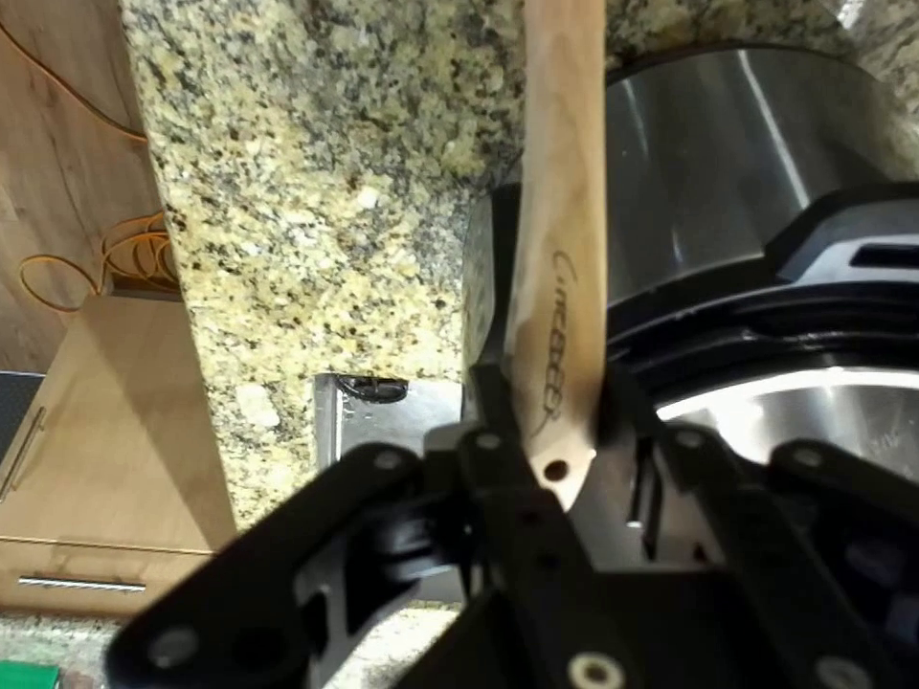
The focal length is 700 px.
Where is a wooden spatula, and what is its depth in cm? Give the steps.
Location: (557, 307)
Edge pixels: (516, 252), (605, 255)
Apparent span = sqrt((605 - 516)**2 + (255 - 252)**2) = 89 px
Physical span ~ 2.0 cm
Depth = focal length * physical span / apparent span = 700 * 2.0 / 89 = 15.7 cm
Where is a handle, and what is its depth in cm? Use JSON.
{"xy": [37, 419], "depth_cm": 137.3}
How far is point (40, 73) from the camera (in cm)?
130.2
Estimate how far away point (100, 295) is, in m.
1.641
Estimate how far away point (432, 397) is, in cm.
84.8
